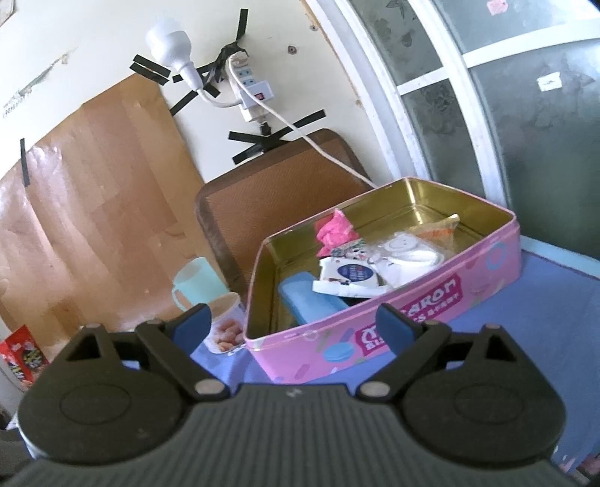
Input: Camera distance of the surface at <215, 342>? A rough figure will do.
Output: 36 cm or so.
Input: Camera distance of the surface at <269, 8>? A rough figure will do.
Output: 50 cm or so.
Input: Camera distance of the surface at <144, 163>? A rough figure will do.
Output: 51 cm or so.
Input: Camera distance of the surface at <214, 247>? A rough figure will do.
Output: 56 cm or so.
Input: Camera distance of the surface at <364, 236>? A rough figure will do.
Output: 48 cm or so.
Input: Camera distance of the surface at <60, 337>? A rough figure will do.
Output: 52 cm or so.
